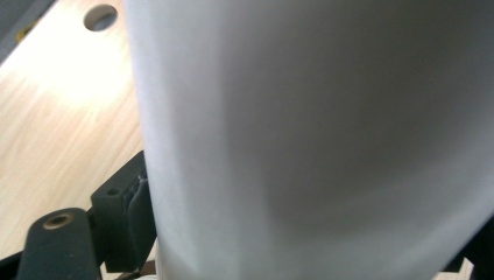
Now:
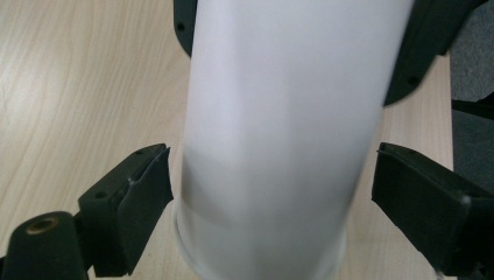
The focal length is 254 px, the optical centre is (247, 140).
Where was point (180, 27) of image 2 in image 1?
moved
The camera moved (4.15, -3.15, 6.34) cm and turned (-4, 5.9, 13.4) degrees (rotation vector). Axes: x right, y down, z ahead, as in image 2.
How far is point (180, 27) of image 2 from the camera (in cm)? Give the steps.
In image 1: it moved, so can't triangulate
Estimated depth ~ 9.3 cm
